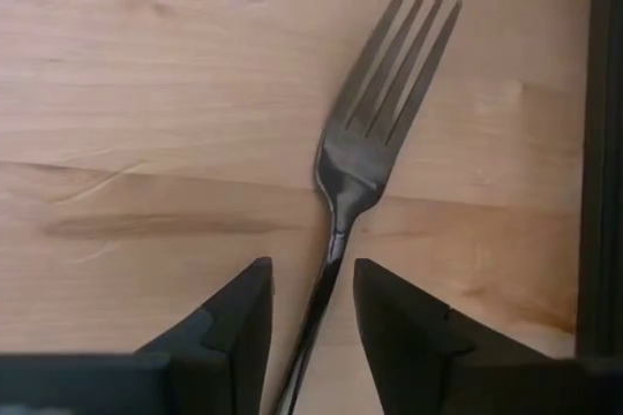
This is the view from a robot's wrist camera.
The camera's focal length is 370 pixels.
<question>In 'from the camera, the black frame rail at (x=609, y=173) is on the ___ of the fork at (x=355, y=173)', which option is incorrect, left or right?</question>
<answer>left</answer>
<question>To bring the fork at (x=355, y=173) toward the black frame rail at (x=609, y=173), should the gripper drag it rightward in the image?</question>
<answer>yes</answer>
